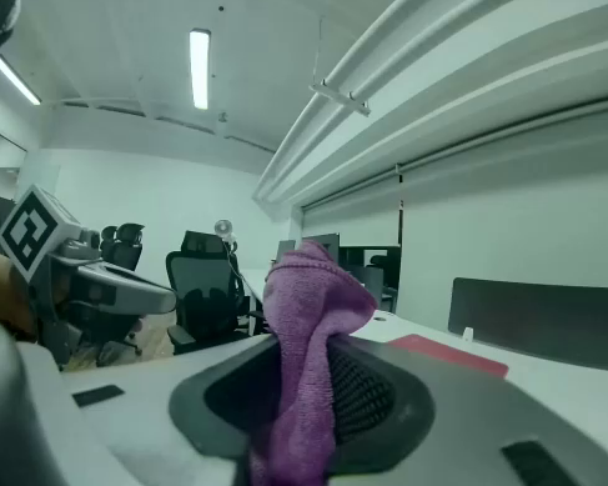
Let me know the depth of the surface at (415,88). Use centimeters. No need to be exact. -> 80 centimeters, roughly.
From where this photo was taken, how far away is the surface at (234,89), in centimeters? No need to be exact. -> It's about 214 centimeters away.
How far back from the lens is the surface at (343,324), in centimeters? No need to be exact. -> Approximately 10 centimeters.
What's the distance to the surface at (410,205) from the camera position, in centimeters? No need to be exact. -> I'd say 119 centimeters.
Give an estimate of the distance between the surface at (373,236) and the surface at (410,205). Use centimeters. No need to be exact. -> About 40 centimeters.
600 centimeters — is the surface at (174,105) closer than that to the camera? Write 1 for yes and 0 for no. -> 1
